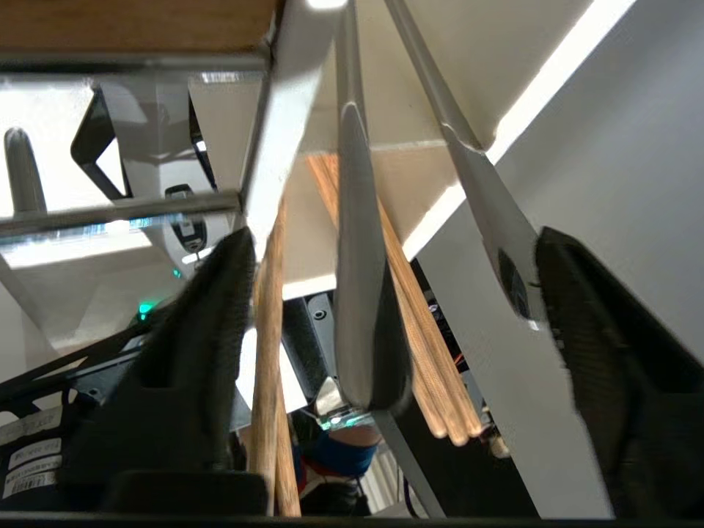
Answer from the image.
Estimate the true distance between the spot at pixel column 23, row 39 and the spot at pixel column 45, row 48. 0.1 inches
Is the gap between the camera and the spot at pixel column 554, row 32 smaller than 6 inches? Yes or no? yes
Compare the depth of the spot at pixel column 23, row 39 and the spot at pixel column 90, row 385; which is closer to the camera? the spot at pixel column 23, row 39
Which lies at a shorter distance from the camera: the spot at pixel column 440, row 201 or the spot at pixel column 499, row 64? the spot at pixel column 499, row 64
Give the 3D distance separating the spot at pixel column 50, row 52 and the spot at pixel column 554, row 32. 4.2 inches
what depth is the spot at pixel column 50, row 52 at 2.9 inches
